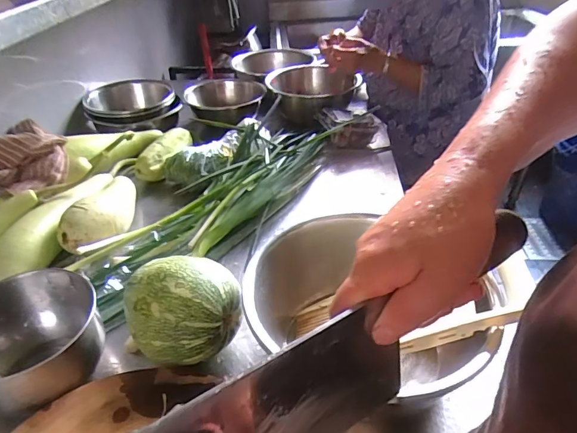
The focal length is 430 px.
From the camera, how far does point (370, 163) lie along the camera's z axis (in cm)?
98.3

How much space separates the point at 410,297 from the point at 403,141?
3.222 feet

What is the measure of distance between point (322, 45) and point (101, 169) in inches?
26.92

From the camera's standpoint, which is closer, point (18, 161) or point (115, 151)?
point (18, 161)

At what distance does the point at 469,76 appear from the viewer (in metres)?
1.026

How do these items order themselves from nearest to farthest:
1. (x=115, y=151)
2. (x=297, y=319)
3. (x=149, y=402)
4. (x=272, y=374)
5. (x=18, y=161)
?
(x=272, y=374) < (x=149, y=402) < (x=297, y=319) < (x=18, y=161) < (x=115, y=151)

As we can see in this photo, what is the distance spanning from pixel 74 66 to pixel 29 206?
3.540 feet

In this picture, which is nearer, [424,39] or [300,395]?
[300,395]

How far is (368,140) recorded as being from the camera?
101.6cm

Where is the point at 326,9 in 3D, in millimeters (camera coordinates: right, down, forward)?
(203, -1103, 2302)

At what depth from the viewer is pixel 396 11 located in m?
1.167

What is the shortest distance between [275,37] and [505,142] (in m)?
2.037

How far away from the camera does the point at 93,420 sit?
439 millimetres

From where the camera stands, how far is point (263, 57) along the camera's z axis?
1465mm

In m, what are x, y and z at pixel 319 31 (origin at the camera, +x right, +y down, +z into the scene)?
(0.165, -1.010, 2.357)

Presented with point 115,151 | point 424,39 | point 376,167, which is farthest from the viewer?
point 424,39

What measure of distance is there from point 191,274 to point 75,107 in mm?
744

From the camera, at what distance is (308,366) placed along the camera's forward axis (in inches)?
9.73

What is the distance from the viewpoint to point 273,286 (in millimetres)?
571

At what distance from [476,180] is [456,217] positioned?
0.085 feet

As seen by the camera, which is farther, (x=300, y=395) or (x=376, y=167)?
(x=376, y=167)

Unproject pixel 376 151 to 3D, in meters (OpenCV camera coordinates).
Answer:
(0.206, -0.152, 1.024)

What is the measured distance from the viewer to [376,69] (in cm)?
112.7
